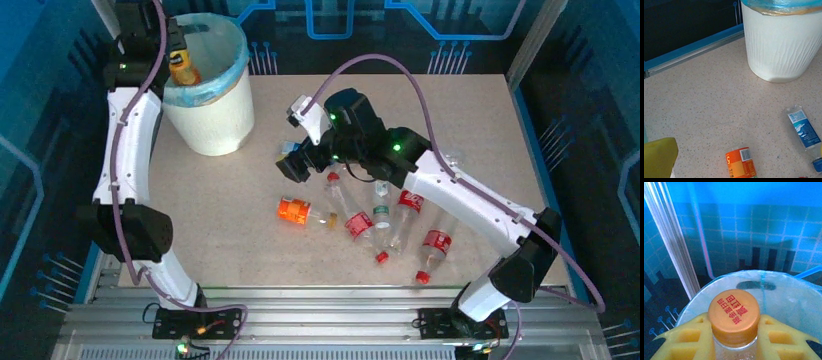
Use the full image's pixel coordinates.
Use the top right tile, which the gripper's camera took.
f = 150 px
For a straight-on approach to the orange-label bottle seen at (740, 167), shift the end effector 0.014 meters left and 0.206 meters down.
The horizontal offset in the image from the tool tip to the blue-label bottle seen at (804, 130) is 0.137 meters right.
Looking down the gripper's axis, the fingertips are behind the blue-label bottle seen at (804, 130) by 0.202 meters.
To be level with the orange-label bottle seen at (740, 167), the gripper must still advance 0.133 meters.
